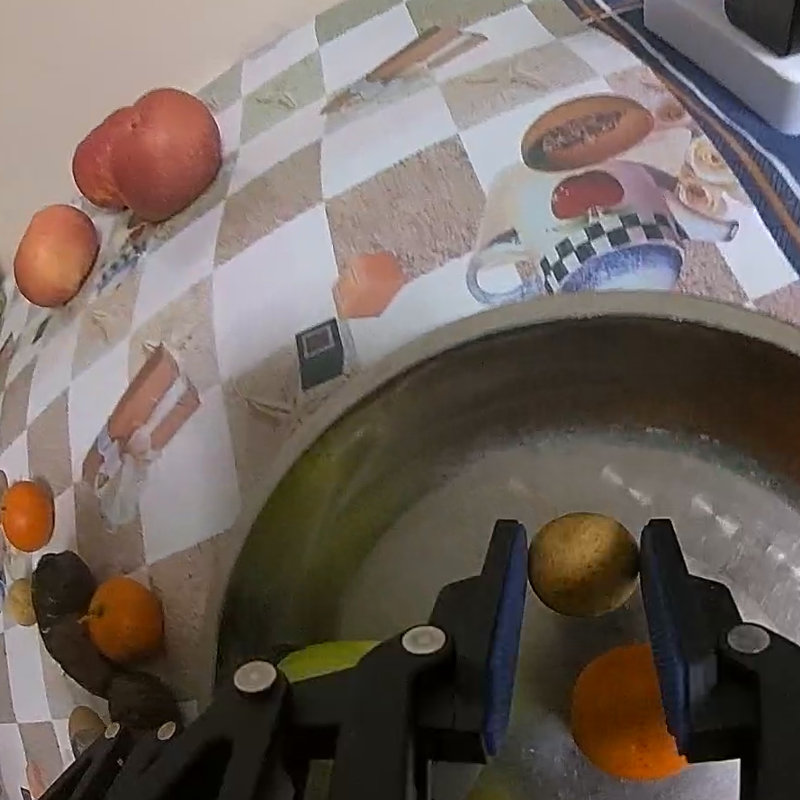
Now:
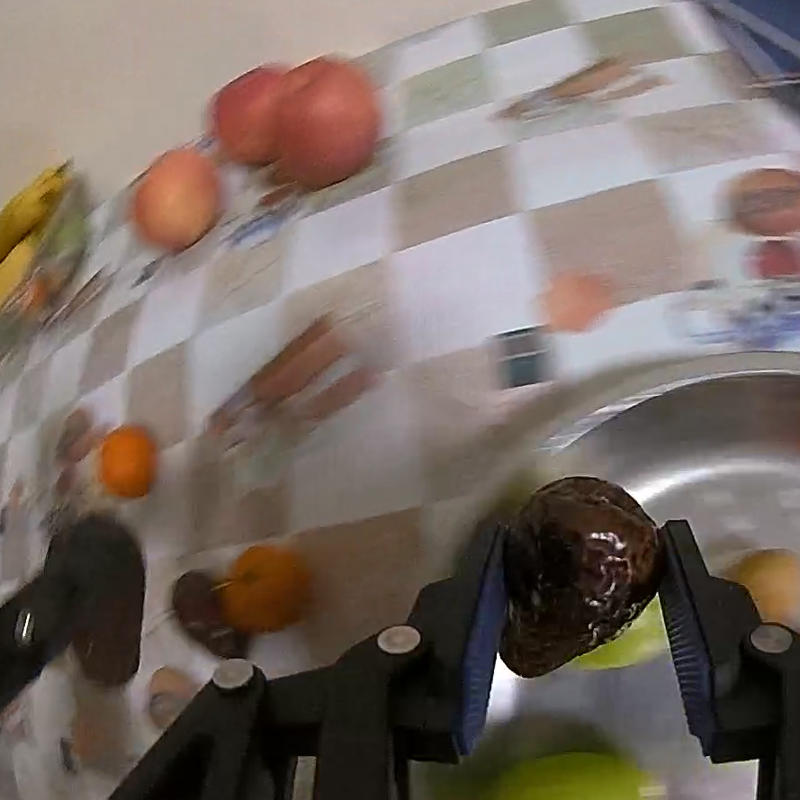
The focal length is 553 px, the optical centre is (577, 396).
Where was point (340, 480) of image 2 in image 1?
[179, 506]
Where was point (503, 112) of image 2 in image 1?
[331, 103]
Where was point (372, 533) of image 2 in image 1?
[206, 555]
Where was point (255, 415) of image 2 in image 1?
[113, 453]
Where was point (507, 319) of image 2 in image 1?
[310, 315]
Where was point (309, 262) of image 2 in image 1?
[152, 294]
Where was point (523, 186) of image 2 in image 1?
[330, 175]
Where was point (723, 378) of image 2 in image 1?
[489, 337]
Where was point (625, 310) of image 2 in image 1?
[420, 283]
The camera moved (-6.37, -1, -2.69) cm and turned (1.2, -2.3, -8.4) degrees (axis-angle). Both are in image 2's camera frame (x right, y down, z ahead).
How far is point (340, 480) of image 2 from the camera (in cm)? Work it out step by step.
Match in image 1: (179, 506)
Lens distortion: too large to triangulate
Depth ≈ 21.7 cm
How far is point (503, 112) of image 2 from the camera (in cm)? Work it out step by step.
Match in image 1: (331, 103)
Lens distortion: too large to triangulate
Depth ≈ 30.5 cm
